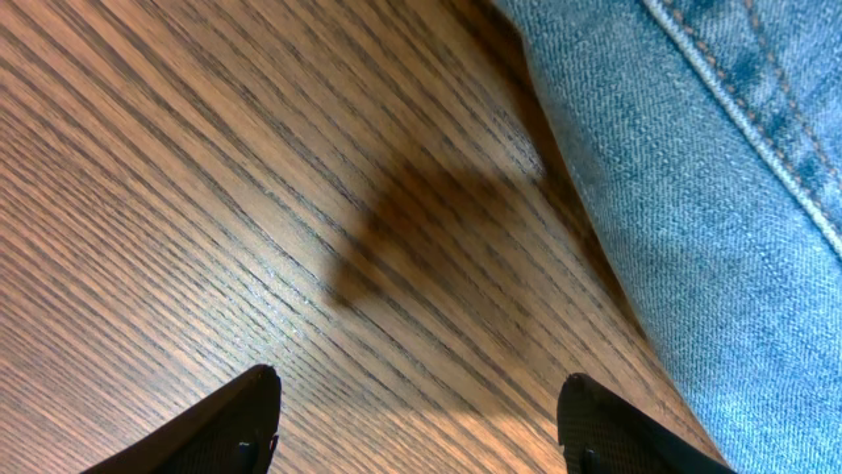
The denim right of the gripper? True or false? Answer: true
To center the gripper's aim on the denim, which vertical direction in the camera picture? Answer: up
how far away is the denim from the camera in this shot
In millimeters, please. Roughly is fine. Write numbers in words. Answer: eighty-seven millimetres
